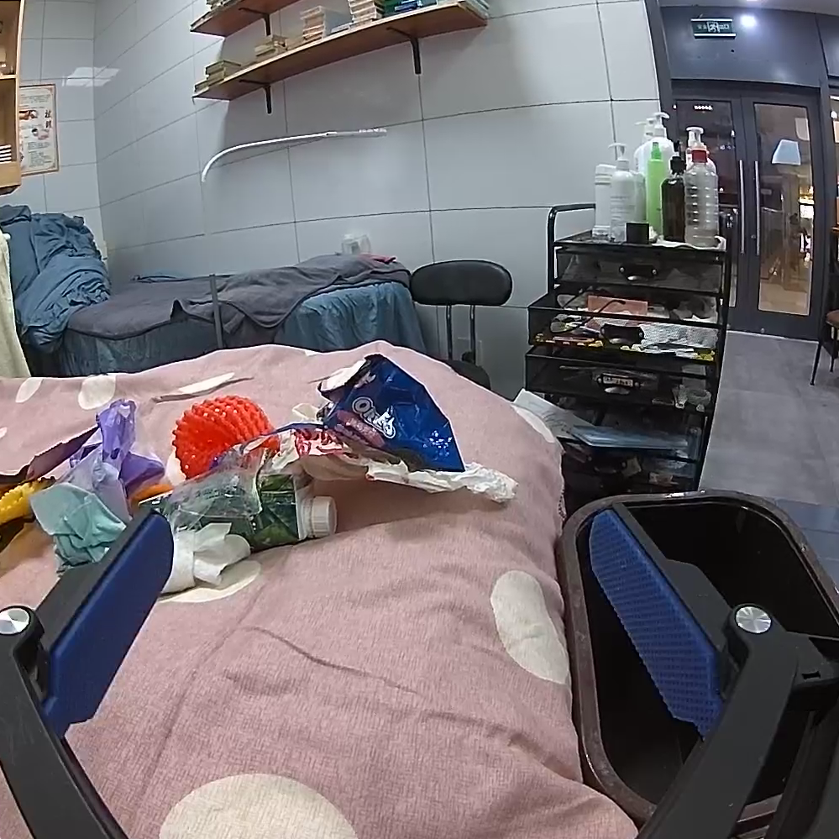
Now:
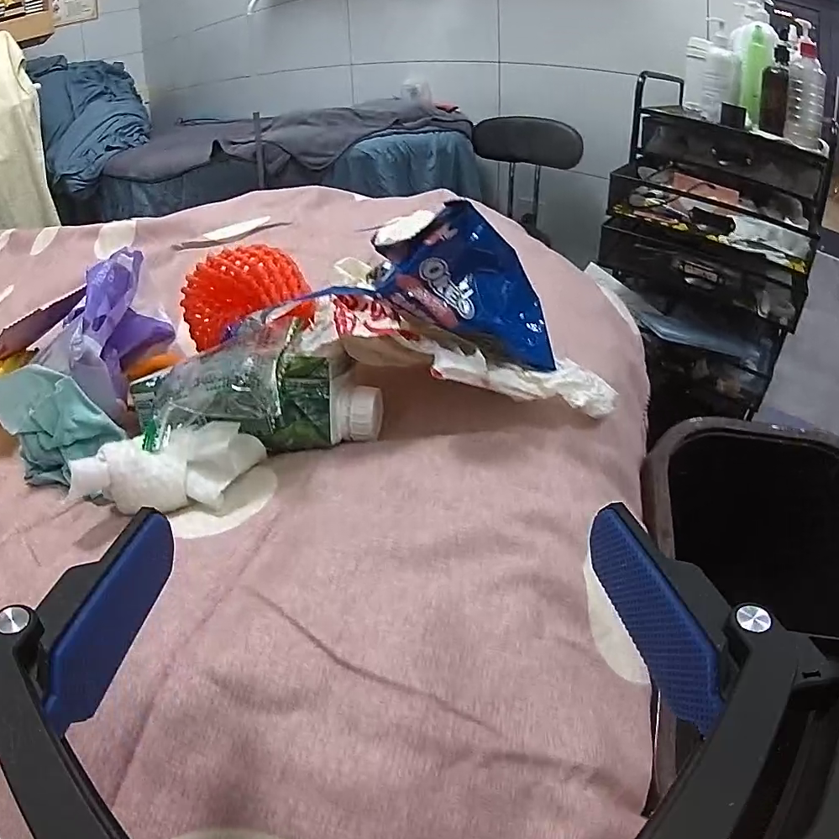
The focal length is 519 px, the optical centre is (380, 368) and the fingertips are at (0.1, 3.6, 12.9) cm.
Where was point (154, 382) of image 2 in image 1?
[157, 501]
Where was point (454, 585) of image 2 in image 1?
[392, 614]
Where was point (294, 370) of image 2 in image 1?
[268, 485]
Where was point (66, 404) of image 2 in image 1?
[92, 514]
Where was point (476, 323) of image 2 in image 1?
[398, 441]
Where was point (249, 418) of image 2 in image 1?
[239, 518]
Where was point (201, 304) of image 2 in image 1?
[188, 443]
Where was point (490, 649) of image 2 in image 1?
[420, 650]
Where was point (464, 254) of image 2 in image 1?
[383, 393]
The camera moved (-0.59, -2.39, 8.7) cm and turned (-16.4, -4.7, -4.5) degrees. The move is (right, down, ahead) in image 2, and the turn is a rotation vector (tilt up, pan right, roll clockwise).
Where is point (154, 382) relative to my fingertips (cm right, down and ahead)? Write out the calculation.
In image 1: (157, 501)
Lens distortion: too large to triangulate
Estimated depth ≈ 25.8 cm
Right of the camera ≈ -12.1 cm
Down from the camera ≈ 0.8 cm
Offset = (right, down, depth) - fingertips = (-12.1, 0.8, 25.8) - (0.1, 3.6, 12.9) = (-12.2, -2.8, 12.9) cm
If I closed now, would that point be between the fingertips? no
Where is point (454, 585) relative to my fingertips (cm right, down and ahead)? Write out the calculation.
In image 1: (392, 614)
Lens distortion: too large to triangulate
Estimated depth ≈ 16.0 cm
Right of the camera ≈ 2.5 cm
Down from the camera ≈ 7.2 cm
Offset = (right, down, depth) - fingertips = (2.5, 7.2, 16.0) - (0.1, 3.6, 12.9) = (2.4, 3.6, 3.1) cm
If I closed now, would that point be between the fingertips? no
